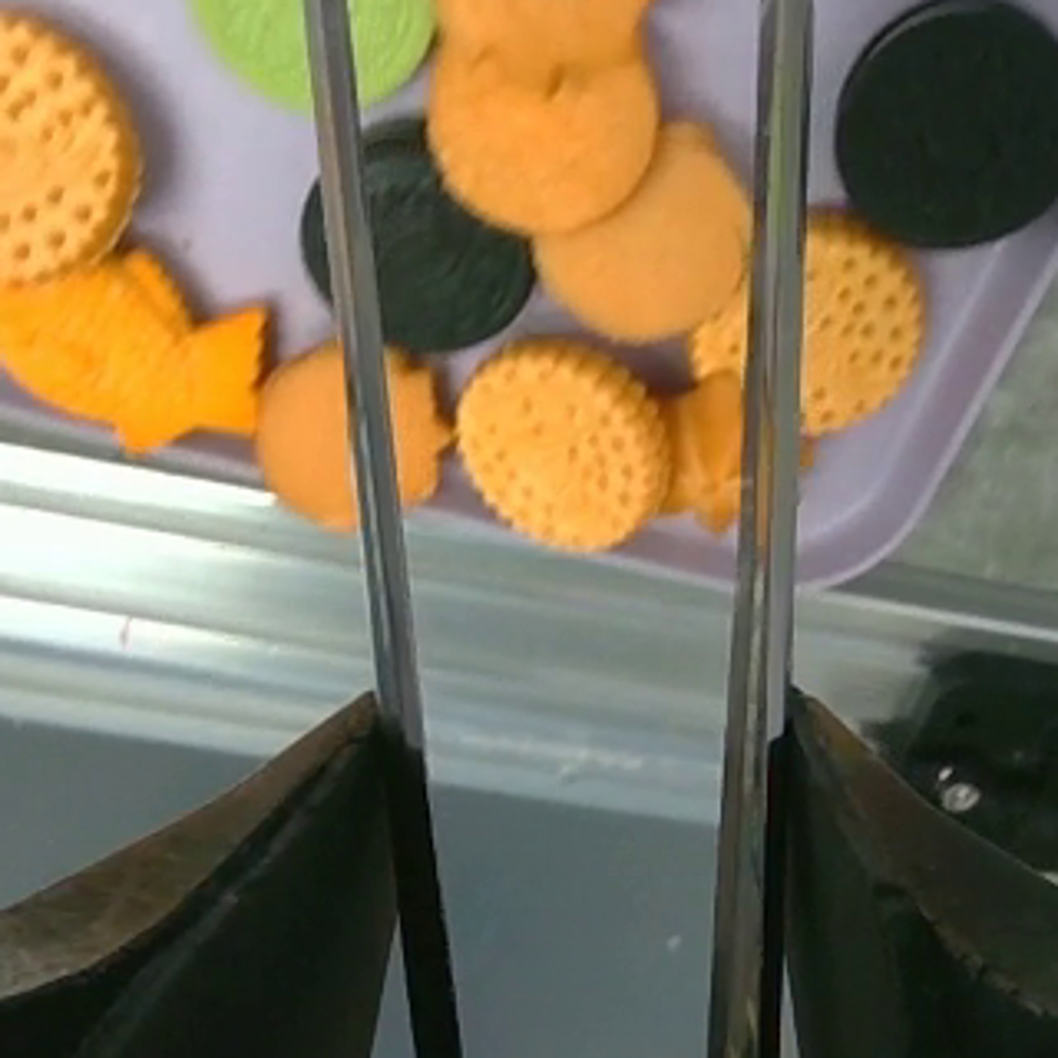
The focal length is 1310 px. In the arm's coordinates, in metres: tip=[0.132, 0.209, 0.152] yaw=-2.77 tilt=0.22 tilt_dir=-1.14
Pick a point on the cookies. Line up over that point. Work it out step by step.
Cookies: at (547, 147)
Where the gripper would land: (621, 273)
Error right in the image ≈ -0.012 m
Error up in the image ≈ 0.024 m
Image right, in the arm's axes = (cos(yaw), sin(yaw)) = (cos(-2.77), sin(-2.77)) = (-0.932, -0.363)
Image up, in the arm's axes = (-sin(yaw), cos(yaw)) = (0.363, -0.932)
Move = error right × image right + error up × image up = -0.012 × (-0.932, -0.363) + 0.024 × (0.363, -0.932) = (0.020, -0.018) m
Goal = tip + move = (0.132, 0.209) + (0.020, -0.018) = (0.152, 0.191) m
Distance to move = √(0.020² + (-0.018)²) = 0.027 m
Lined up already (within 0.02 m)? 0.027 ≥ 0.02, so no
